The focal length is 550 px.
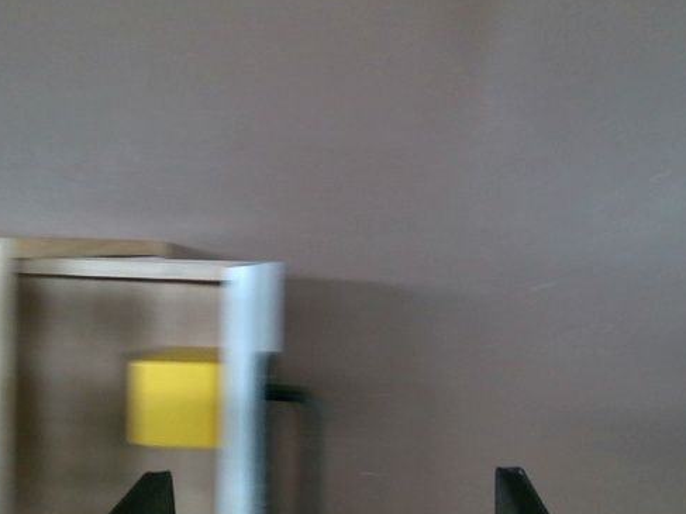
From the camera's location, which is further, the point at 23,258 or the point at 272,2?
the point at 272,2

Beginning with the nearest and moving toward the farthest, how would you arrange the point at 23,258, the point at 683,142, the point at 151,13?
the point at 23,258 → the point at 683,142 → the point at 151,13

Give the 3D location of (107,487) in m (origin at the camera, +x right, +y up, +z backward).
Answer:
(-0.149, -0.147, -0.345)

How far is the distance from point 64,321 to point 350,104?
274 millimetres

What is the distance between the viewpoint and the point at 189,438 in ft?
0.97

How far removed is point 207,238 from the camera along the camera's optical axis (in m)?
0.48

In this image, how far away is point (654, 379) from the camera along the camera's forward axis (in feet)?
1.45

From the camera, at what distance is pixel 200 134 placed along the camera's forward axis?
1.572ft

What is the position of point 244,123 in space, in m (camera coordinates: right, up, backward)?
(-0.084, 0.114, -0.475)

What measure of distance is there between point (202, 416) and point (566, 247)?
0.32 metres

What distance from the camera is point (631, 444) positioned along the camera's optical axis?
0.45 meters

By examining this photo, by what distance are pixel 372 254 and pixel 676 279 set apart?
0.26 meters

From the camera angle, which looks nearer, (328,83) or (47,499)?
(47,499)

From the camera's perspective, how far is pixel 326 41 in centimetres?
46.6

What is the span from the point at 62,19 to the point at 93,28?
1.16 inches

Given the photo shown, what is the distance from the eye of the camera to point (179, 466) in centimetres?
34.4

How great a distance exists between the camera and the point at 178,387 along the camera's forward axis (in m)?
0.29

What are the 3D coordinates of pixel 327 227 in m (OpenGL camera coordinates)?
(-0.013, 0.025, -0.469)

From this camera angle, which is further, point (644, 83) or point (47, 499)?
point (644, 83)

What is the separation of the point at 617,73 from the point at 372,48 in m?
0.20

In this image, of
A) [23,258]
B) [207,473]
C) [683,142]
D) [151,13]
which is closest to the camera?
[23,258]

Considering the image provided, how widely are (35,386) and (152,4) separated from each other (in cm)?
33.0

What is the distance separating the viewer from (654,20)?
437 millimetres
